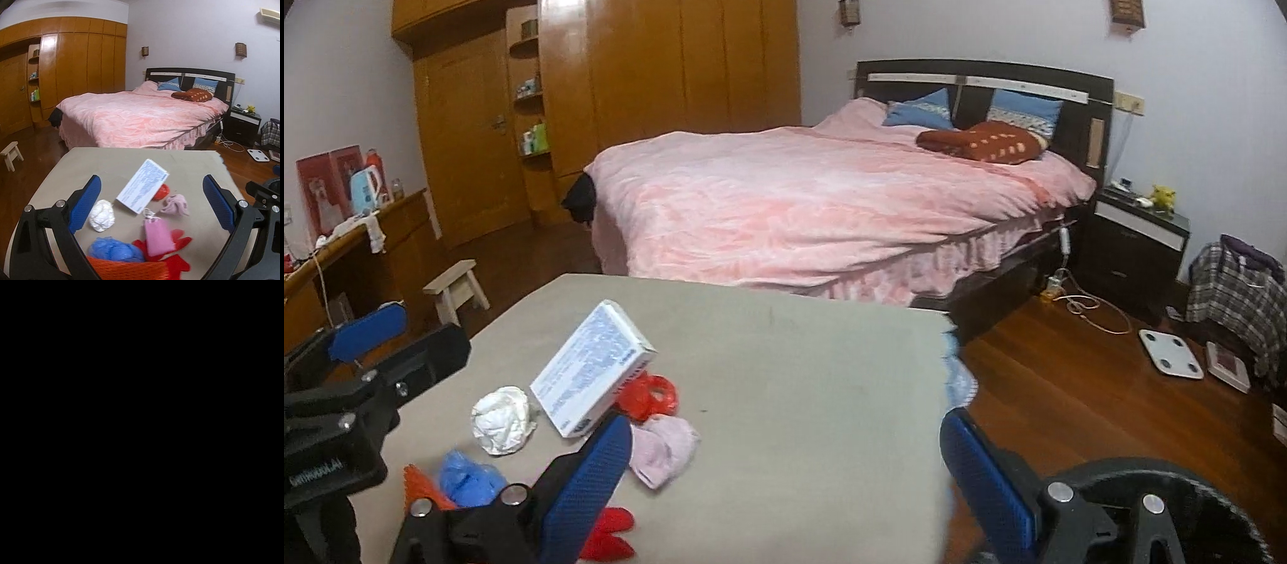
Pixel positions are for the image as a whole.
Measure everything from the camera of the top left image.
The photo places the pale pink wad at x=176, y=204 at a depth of 0.23 m.
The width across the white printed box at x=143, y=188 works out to 0.06 m.
